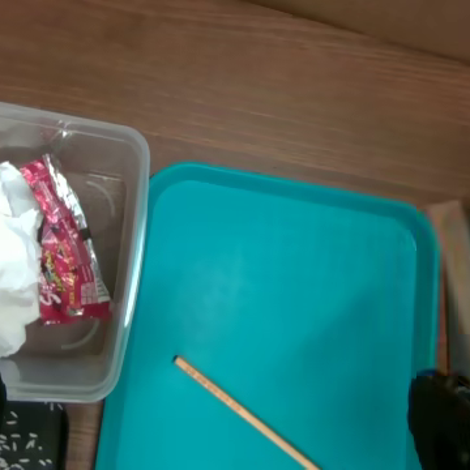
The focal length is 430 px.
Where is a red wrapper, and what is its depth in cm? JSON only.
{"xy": [72, 289], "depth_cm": 35.0}
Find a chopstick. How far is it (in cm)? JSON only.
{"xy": [179, 360], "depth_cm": 37.2}
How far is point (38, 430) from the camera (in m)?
0.340
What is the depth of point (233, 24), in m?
0.435
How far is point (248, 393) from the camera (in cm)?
38.3
